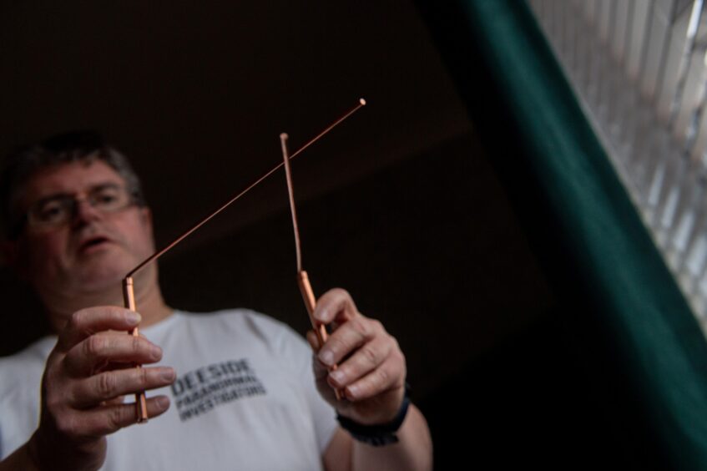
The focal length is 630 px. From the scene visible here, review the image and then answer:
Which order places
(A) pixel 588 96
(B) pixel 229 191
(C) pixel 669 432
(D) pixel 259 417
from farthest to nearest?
(B) pixel 229 191, (A) pixel 588 96, (D) pixel 259 417, (C) pixel 669 432

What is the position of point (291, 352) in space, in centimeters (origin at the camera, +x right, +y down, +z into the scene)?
(-7, 13, 70)

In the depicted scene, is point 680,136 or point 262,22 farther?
point 262,22

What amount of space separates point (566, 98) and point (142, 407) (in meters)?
0.42

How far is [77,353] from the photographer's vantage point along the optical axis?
413 mm

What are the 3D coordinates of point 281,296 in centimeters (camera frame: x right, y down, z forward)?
(-10, 9, 91)

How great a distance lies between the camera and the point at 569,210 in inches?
19.4

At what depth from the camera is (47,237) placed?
2.51 ft

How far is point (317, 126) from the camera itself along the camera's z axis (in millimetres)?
1029

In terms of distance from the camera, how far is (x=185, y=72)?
1108 millimetres

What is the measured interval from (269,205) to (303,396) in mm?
404

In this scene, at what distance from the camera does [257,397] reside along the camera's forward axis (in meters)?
0.63

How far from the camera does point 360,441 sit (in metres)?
0.55

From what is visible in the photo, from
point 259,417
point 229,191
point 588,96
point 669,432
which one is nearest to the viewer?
point 669,432

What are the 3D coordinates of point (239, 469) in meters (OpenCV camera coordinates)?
(-0.10, 0.21, 0.57)

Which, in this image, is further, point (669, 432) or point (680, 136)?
point (680, 136)

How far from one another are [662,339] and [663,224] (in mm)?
254

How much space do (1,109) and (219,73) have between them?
1.39 feet

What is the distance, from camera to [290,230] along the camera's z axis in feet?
3.16

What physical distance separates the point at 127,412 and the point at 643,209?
21.5 inches

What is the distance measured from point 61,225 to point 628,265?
642 mm

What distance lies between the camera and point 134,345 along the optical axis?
1.34 feet

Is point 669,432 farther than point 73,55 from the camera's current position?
No
